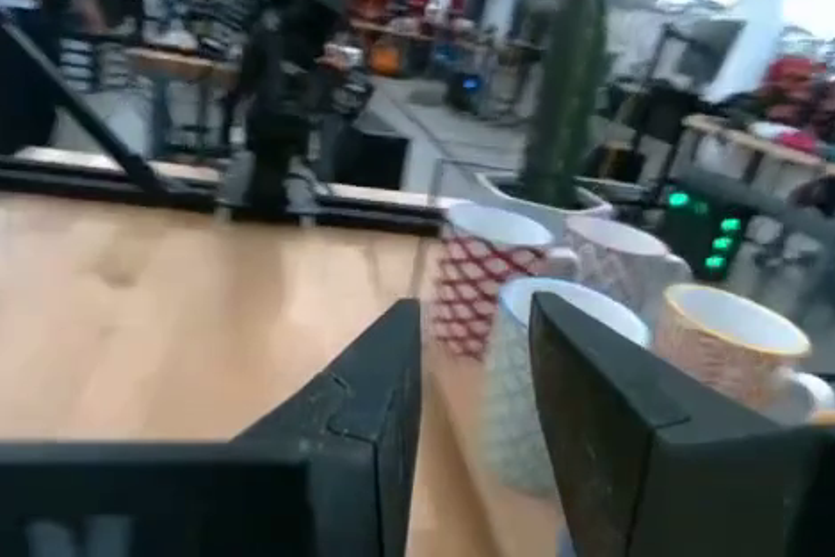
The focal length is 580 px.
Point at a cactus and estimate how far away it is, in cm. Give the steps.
Pixel: (577, 48)
Edges: (542, 86), (596, 98)
Apparent size = √((596 - 542)² + (98 - 86)²) = 55 px
Real size ≈ 5.5 cm
Distance = focal length · real size / apparent size = 580 · 5.5 / 55 = 58.0 cm
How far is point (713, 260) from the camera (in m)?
3.101
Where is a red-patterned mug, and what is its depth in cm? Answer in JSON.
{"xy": [497, 246], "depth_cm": 41.8}
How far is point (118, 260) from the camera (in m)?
0.563
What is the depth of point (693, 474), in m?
0.054
